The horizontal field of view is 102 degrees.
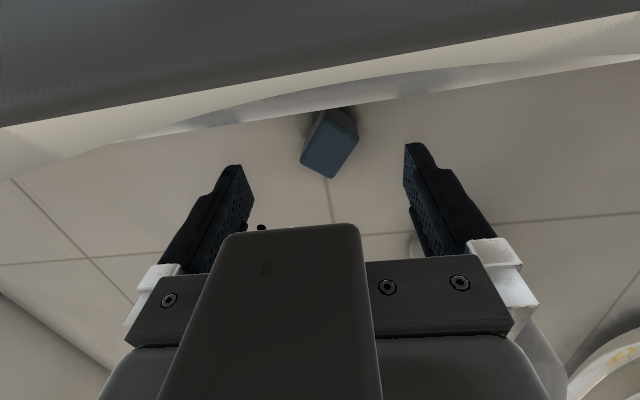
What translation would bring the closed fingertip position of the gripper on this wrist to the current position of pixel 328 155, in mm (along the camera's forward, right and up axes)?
(25, 4, 16)

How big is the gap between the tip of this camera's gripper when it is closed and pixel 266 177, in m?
0.101

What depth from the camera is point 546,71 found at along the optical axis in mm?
66

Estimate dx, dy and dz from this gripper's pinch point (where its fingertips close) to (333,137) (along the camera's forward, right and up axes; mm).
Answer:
(18, 7, 26)

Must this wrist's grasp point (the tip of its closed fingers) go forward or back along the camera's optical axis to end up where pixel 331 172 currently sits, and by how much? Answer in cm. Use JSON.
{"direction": "forward", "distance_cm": 3.3}

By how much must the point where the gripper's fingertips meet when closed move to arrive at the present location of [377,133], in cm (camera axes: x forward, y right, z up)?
(5.5, 4.5, 3.9)

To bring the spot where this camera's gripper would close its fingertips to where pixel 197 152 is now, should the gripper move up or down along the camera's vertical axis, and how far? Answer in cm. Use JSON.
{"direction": "up", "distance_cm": 2.7}

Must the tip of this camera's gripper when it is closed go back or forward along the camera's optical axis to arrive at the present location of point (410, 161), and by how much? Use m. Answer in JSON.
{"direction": "back", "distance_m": 0.026}

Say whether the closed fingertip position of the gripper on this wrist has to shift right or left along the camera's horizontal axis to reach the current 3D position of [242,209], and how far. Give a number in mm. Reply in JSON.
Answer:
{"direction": "left", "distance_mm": 47}

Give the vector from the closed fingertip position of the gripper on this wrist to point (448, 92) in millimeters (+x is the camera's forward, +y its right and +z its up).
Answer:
(34, 93, 64)

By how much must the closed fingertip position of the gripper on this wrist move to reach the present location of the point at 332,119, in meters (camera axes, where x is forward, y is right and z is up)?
(0.015, 0.006, 0.038)

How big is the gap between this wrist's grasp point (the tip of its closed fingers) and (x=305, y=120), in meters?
0.073

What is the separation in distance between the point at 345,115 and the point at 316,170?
4.8 centimetres

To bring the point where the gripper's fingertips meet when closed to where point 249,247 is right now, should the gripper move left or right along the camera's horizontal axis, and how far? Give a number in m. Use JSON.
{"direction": "left", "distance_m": 0.017}

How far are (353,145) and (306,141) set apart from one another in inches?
1.61

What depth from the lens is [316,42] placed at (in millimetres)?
24

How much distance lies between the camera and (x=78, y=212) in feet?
0.935

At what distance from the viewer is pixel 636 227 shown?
9.80 inches

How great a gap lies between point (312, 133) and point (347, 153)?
29 mm

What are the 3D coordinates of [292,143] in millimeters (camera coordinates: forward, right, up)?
(222, -24, 49)
